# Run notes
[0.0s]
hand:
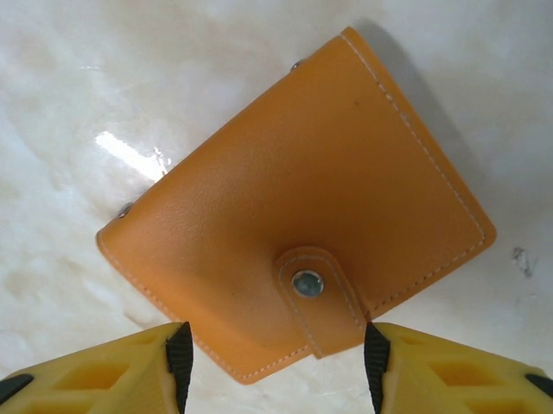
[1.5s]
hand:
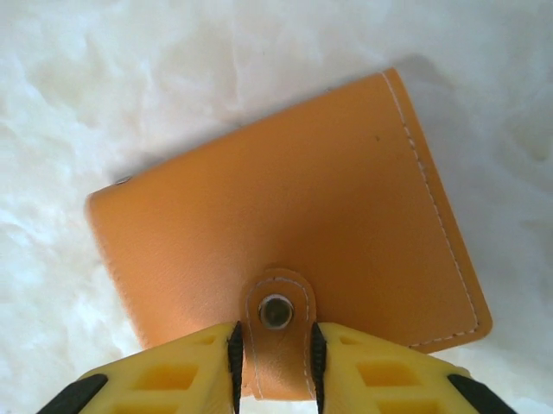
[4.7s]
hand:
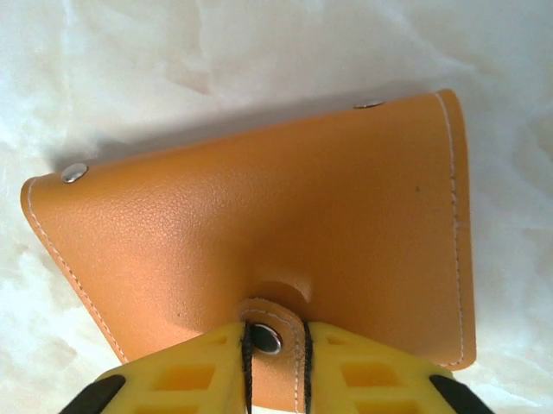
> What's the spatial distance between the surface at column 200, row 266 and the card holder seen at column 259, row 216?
Around 2.1 centimeters.
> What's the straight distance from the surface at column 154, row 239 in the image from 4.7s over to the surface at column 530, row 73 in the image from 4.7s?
About 9.4 centimeters.
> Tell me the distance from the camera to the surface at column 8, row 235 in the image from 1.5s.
Close to 14.3 centimeters.
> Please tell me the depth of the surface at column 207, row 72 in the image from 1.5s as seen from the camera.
It's about 11.0 centimeters away.
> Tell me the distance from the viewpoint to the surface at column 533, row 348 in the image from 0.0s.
I'd say 11.9 centimeters.
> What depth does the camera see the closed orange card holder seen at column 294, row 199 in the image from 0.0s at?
It's 9.8 centimeters away.
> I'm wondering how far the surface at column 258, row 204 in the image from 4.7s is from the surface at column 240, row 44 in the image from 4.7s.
Around 3.7 centimeters, point to point.
